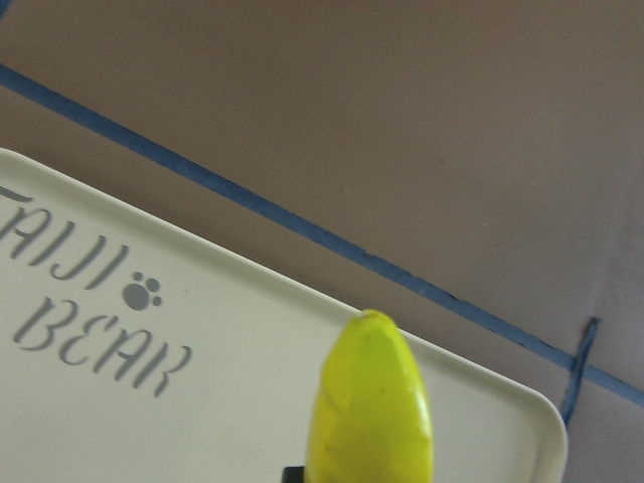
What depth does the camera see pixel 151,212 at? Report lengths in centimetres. approx. 25.4 centimetres
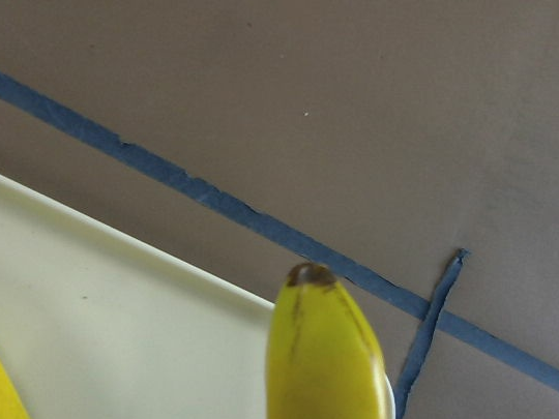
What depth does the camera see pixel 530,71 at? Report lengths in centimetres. approx. 26.4 centimetres
